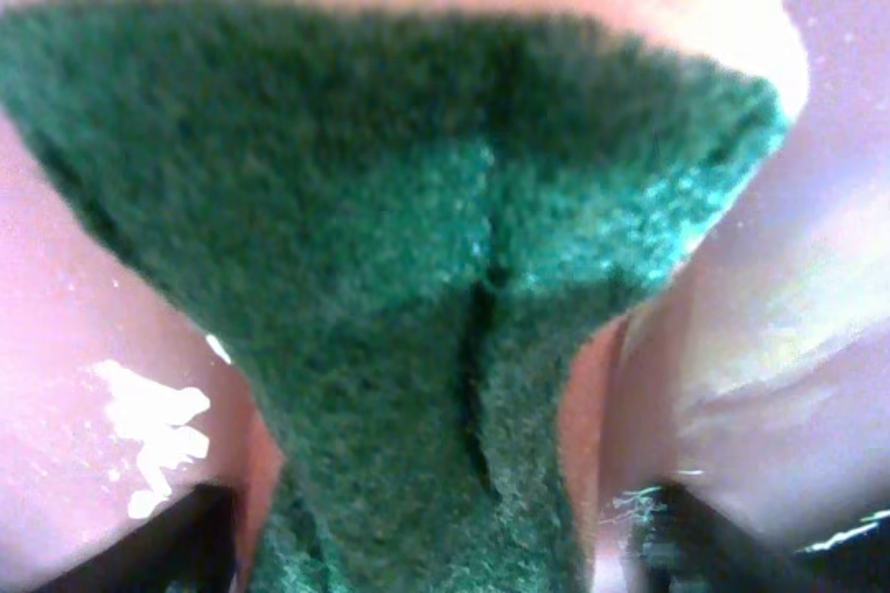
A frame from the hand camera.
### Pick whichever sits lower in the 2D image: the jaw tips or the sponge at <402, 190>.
the jaw tips

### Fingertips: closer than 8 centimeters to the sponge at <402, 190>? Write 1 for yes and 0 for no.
1

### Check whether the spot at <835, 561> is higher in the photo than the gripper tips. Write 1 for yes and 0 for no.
0

